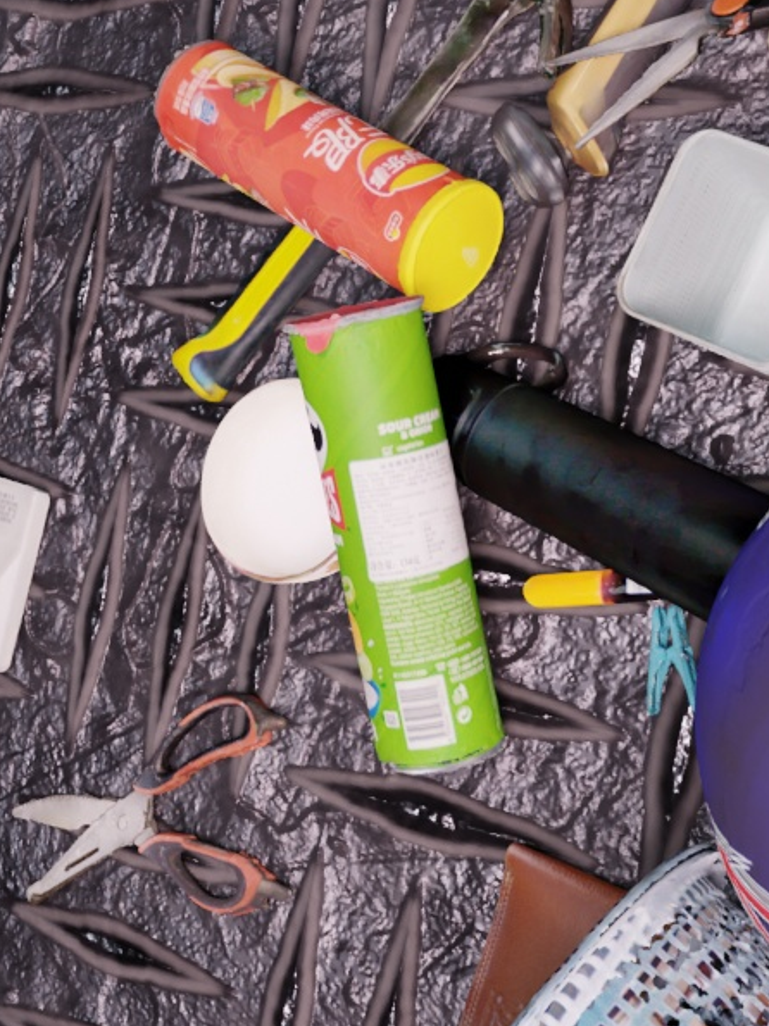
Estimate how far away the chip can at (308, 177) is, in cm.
86.7
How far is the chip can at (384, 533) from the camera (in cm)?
80.4
